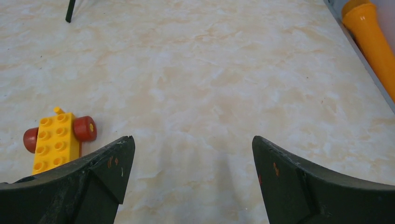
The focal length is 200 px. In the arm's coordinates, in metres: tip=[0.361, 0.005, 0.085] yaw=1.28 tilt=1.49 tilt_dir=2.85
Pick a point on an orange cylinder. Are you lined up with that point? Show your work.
Orange cylinder: pixel (370, 42)
Going straight down, the gripper lands at: (194, 173)
Error right in the picture ≈ 0.290 m
Error up in the picture ≈ 0.215 m
Picture right, in the arm's axes = (cos(yaw), sin(yaw)) = (cos(1.28), sin(1.28)) = (0.287, 0.958)
Picture up, in the arm's axes = (-sin(yaw), cos(yaw)) = (-0.958, 0.287)
Move = error right × picture right + error up × picture up = 0.290 × (0.287, 0.958) + 0.215 × (-0.958, 0.287) = (-0.123, 0.340) m
Target = tip + move = (0.361, 0.005) + (-0.123, 0.340) = (0.238, 0.345) m
Length of the move = √((-0.123)² + 0.340²) = 0.362 m
Lined up (within 0.02 m)? 0.362 ≥ 0.02, so no
